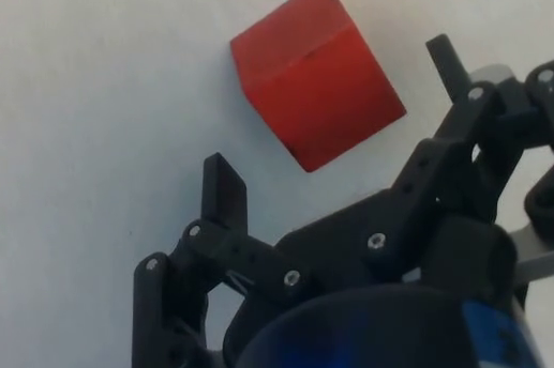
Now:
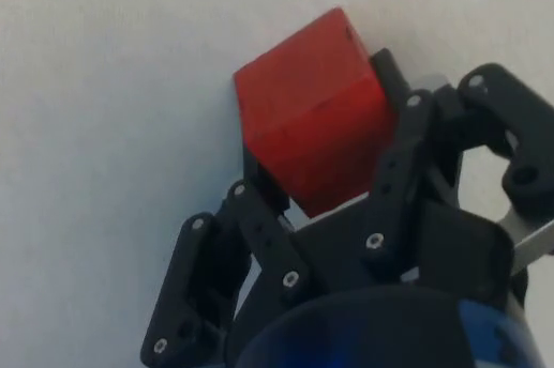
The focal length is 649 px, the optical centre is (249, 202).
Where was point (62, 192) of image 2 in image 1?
[39, 160]
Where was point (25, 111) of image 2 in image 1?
[9, 81]
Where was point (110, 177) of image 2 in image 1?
[84, 148]
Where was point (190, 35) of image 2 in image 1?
[160, 20]
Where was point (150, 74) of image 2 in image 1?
[123, 53]
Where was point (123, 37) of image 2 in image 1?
[100, 18]
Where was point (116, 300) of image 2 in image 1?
[85, 269]
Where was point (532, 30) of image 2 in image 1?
[466, 34]
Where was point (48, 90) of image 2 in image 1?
[31, 63]
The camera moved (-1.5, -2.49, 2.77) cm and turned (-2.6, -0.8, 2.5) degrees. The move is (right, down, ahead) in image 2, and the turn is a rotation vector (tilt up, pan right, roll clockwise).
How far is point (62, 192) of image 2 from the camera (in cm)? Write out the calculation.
In image 1: (39, 160)
Lens distortion: small
Corrected for the turn = (39, 160) rotated by (2.6, 0.8, -2.5) degrees = (46, 140)
Parallax in y = 140 - 192 = -52 px
Pixels from centre = 140 - 202 = -62 px
Depth = (focal length * move down - pixels from centre * move ahead) / parallax = (649 * (-2.49) - (-62) * 2.77) / (-52) = (-1616.01 - (-171.74)) / (-52) = -1444.27 / (-52) = 27.8 cm
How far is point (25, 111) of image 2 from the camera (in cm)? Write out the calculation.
In image 1: (9, 81)
Lens distortion: small
Corrected for the turn = (9, 81) rotated by (2.6, 0.8, -2.5) degrees = (11, 61)
Parallax in y = 61 - 111 = -50 px
Pixels from centre = 61 - 202 = -141 px
Depth = (focal length * move down - pixels from centre * move ahead) / parallax = (649 * (-2.49) - (-141) * 2.77) / (-50) = (-1616.01 - (-390.57)) / (-50) = -1225.44 / (-50) = 24.5 cm
